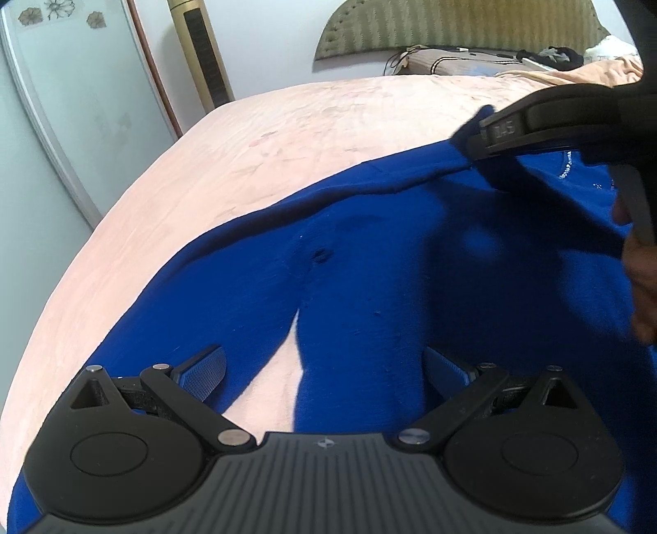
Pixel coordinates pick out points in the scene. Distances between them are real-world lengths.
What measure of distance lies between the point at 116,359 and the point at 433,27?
1.592m

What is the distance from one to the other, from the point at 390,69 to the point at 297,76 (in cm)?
42.7

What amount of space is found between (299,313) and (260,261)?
4.9 cm

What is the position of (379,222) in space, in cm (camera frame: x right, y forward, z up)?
(4.0, 22.9, 4.0)

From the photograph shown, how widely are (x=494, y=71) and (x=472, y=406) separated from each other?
1.025 m

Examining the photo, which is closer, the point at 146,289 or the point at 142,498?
the point at 142,498

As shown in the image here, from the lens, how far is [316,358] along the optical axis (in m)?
0.162

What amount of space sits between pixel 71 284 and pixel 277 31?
131.6 centimetres

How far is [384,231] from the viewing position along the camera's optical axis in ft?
0.727

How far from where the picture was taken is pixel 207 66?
0.904 meters

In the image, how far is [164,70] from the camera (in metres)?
1.048

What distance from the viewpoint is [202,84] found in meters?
0.947

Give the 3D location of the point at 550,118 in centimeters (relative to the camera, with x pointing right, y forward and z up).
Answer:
(8.3, 8.0, 5.8)

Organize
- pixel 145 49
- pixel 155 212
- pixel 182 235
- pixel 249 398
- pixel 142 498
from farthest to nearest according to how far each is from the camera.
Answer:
pixel 145 49 > pixel 155 212 > pixel 182 235 > pixel 249 398 > pixel 142 498

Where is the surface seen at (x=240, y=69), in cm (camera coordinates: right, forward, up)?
(-39.2, 112.9, 93.0)

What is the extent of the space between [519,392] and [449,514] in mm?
63

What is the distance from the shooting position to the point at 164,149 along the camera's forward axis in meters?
1.165

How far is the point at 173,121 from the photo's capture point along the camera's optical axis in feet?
4.001

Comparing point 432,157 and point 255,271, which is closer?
point 255,271

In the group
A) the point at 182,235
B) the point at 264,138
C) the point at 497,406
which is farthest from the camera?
the point at 264,138

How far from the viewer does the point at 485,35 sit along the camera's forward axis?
1.013 metres

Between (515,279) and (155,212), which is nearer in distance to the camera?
(515,279)

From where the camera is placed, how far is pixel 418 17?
97.6 cm
